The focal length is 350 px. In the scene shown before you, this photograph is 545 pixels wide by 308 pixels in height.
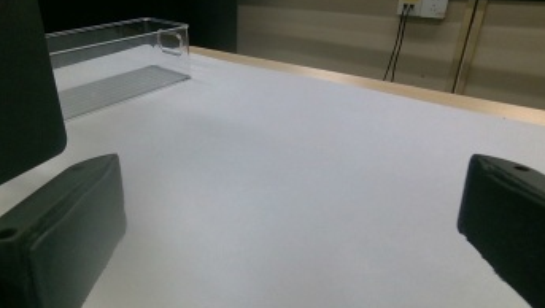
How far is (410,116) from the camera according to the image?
37.1 cm

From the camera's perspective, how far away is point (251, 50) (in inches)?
71.76

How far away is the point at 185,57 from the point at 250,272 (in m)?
0.351

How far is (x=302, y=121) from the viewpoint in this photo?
0.363 meters

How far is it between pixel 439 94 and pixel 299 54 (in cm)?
128.6

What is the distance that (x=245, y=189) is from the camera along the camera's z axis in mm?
262

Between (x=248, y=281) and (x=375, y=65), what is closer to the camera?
(x=248, y=281)

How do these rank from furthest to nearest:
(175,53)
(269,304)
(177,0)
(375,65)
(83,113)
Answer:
1. (375,65)
2. (177,0)
3. (175,53)
4. (83,113)
5. (269,304)

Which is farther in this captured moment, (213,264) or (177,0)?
(177,0)

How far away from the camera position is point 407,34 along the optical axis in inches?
55.11

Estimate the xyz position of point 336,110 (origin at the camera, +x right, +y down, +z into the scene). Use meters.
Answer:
(0.070, -0.049, 0.385)

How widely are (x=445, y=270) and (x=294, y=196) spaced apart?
0.344ft

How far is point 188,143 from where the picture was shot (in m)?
0.323

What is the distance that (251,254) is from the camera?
0.684ft

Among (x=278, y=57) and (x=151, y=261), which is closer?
(x=151, y=261)

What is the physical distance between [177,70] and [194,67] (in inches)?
2.76

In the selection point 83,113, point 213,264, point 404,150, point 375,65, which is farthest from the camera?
point 375,65

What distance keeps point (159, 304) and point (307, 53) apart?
1607 mm

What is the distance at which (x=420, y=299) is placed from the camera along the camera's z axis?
0.603 feet

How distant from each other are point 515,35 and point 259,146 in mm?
1344

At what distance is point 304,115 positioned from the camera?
1.231 ft

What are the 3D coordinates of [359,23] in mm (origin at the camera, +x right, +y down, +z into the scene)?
(372, -561, 1471)

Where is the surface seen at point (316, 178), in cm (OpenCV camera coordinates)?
(3.5, 1.9, 27.6)
